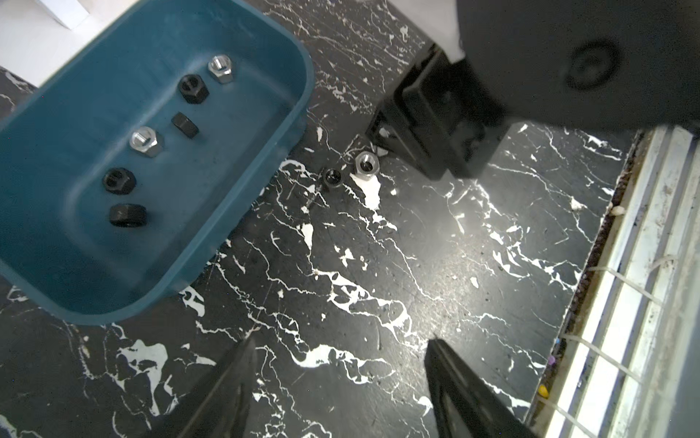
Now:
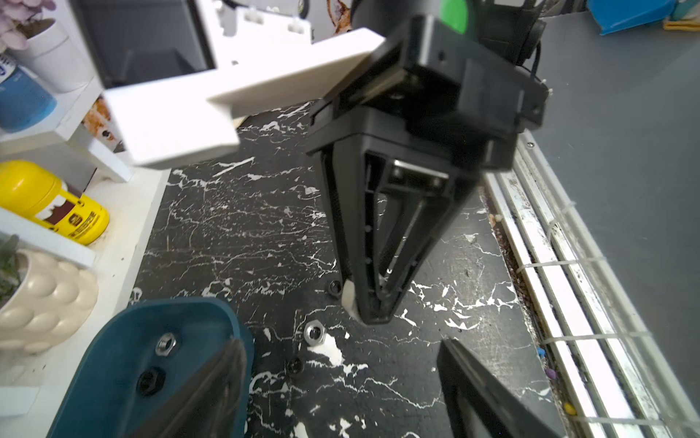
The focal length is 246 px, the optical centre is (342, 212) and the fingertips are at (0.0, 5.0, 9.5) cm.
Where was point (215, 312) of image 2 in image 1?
[285, 71]
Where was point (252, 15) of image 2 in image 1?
out of view
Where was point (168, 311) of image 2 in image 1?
[242, 28]
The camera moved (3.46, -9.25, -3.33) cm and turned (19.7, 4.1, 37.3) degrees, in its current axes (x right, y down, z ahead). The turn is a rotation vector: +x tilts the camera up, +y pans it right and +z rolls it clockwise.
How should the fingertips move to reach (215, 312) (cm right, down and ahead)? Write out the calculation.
Same point in image 1: (285, 71)
Lens distortion: small, but non-square pixels can throw off triangulation
Estimated depth ≈ 27.7 cm
Right of the camera ≈ -14.4 cm
Down from the camera ≈ 10.6 cm
Offset = (right, down, depth) − fingertips = (-14.4, 10.6, 27.7) − (0.0, 5.0, 9.5) = (-14.4, 5.6, 18.2) cm
Between the fingers? no
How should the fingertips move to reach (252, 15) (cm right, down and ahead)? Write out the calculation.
Same point in image 1: out of view, so can't triangulate
Estimated depth ≈ 8.7 cm
Right of the camera ≈ -3.2 cm
Down from the camera ≈ -6.5 cm
Offset = (right, down, depth) − fingertips = (-3.2, -6.5, 8.7) − (0.0, 5.0, 9.5) = (-3.2, -11.5, -0.8) cm
Between the fingers? no
